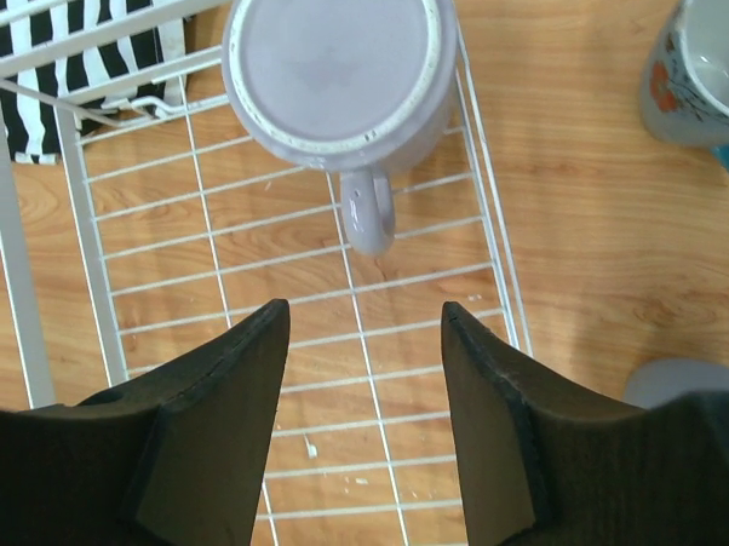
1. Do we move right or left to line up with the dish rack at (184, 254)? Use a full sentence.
With respect to the fingers, the dish rack at (184, 254) is located on the left.
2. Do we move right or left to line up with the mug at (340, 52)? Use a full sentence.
With respect to the fingers, the mug at (340, 52) is located on the left.
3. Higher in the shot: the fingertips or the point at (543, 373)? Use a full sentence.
The fingertips are higher in the shot.
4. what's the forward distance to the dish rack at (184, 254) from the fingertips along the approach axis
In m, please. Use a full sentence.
Only counting the approach direction, the dish rack at (184, 254) is forward of the fingertip plane by 0.146 meters.
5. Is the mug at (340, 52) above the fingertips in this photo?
Yes.
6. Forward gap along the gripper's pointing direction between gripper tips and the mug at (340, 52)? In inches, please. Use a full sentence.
The mug at (340, 52) lies ahead of the gripper tips, along the gripper axis, by 4.1 inches.
